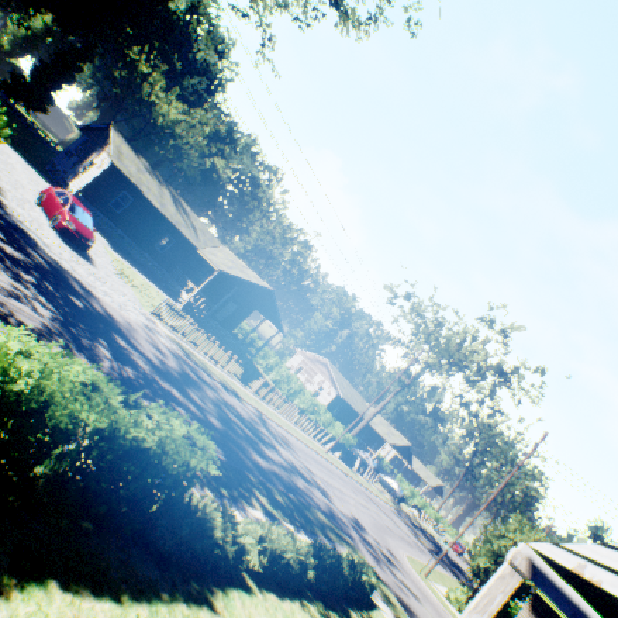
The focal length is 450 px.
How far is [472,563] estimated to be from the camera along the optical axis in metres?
27.3

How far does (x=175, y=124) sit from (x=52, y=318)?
2481 inches

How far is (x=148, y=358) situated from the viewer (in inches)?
694

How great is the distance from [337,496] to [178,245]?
2580cm

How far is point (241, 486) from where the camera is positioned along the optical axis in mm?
13874

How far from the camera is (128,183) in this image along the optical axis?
36314 millimetres

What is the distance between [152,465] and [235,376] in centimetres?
2355

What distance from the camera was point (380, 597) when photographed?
16.1 metres

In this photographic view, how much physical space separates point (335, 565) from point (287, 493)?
16.3 feet

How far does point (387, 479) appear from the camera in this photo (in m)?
57.3

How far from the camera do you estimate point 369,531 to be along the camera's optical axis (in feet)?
82.6

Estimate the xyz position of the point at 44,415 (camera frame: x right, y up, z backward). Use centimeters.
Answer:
(-320, -131, -579)

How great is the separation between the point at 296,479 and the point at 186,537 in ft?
44.4

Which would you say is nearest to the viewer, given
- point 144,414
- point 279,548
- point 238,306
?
point 144,414

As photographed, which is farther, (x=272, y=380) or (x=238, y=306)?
(x=272, y=380)

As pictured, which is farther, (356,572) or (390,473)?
(390,473)

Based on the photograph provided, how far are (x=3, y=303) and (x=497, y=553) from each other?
2840cm

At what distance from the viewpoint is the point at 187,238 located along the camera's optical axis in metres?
39.7

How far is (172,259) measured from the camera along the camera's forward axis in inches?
1627

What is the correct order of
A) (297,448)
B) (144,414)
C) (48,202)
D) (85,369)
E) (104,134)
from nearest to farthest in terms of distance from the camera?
(85,369) → (144,414) → (48,202) → (297,448) → (104,134)

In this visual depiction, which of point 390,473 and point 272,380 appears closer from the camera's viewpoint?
point 272,380

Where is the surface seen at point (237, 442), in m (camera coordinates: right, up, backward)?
(-2.75, -5.26, -18.02)

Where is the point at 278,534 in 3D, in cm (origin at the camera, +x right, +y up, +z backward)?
(-68, -525, -1062)
